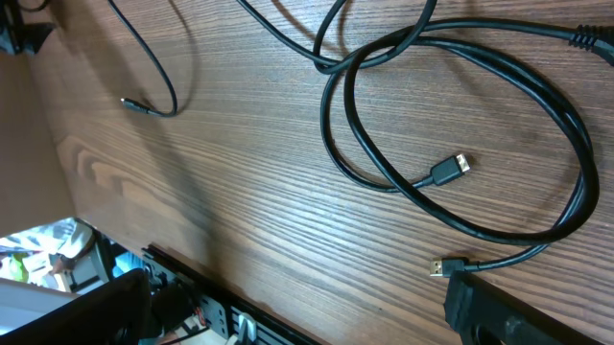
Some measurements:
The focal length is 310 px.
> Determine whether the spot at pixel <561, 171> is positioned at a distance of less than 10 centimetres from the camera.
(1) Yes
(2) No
(2) No
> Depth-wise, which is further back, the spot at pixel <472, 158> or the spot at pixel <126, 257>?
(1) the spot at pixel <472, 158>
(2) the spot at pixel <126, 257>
(2) the spot at pixel <126, 257>
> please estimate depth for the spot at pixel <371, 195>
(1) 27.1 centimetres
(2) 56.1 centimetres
(1) 27.1 centimetres
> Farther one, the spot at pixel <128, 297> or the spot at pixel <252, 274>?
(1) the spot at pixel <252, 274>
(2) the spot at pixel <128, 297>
(1) the spot at pixel <252, 274>
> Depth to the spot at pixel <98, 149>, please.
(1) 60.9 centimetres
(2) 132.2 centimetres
(1) 60.9 centimetres
